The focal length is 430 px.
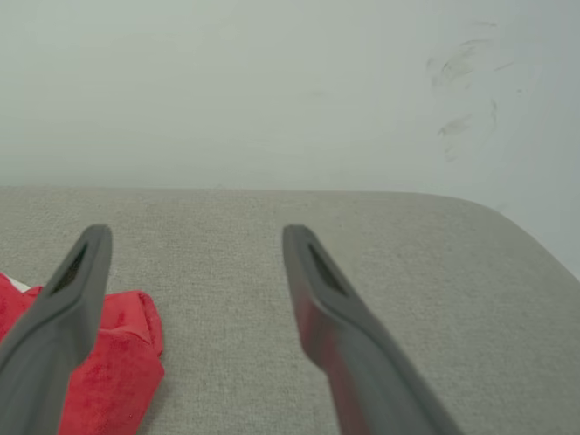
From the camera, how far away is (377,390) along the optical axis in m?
0.072

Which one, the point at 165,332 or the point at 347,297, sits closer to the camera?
the point at 347,297

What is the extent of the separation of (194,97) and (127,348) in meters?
0.466

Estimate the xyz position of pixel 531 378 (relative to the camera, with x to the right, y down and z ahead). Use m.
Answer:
(0.158, 0.107, 0.322)

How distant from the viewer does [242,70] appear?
1.982 ft

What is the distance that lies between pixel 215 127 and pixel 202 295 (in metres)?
0.369

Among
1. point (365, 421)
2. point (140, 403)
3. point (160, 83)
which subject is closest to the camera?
point (365, 421)

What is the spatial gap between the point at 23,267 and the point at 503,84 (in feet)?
2.194

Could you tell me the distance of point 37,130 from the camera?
23.41 inches

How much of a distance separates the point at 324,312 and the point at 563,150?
78.3 centimetres

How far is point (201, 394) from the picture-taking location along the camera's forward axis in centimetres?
26.0

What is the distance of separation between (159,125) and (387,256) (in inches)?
15.37

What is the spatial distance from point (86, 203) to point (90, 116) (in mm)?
228

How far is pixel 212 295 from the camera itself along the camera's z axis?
333mm

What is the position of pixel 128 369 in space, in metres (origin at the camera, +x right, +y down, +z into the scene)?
(-0.085, 0.082, 0.217)

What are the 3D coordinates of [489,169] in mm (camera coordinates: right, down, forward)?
(303, -76, 742)

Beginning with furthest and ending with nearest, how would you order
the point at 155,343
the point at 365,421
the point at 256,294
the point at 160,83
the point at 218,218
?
1. the point at 160,83
2. the point at 218,218
3. the point at 256,294
4. the point at 155,343
5. the point at 365,421

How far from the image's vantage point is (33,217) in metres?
0.399

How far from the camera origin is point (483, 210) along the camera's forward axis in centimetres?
54.1

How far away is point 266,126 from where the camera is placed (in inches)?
25.65

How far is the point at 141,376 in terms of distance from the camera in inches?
8.84

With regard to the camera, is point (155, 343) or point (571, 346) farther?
point (571, 346)

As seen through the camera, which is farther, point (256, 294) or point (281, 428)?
point (256, 294)
